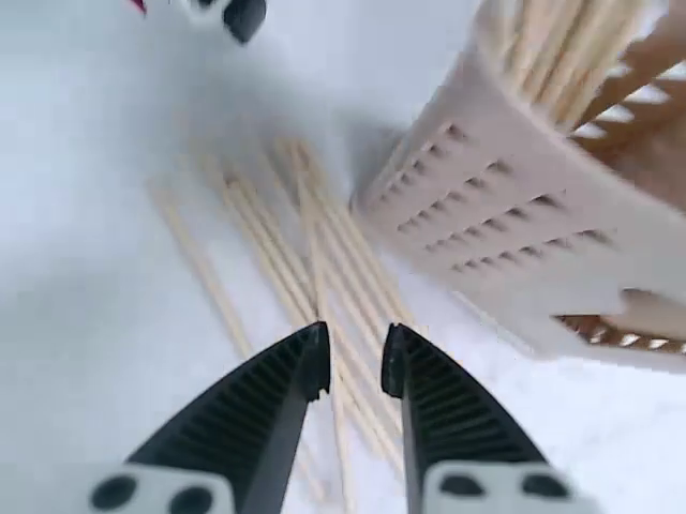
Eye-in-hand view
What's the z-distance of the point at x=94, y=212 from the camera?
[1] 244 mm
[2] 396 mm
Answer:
[1] 244 mm
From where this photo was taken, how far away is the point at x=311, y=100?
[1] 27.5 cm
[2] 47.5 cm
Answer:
[1] 27.5 cm
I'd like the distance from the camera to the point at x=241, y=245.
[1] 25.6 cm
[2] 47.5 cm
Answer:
[1] 25.6 cm
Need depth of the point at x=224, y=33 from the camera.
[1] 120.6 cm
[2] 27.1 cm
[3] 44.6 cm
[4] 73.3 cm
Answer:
[2] 27.1 cm
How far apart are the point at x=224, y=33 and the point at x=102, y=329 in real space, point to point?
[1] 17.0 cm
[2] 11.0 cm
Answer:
[1] 17.0 cm
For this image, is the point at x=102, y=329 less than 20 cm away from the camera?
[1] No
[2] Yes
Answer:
[1] No
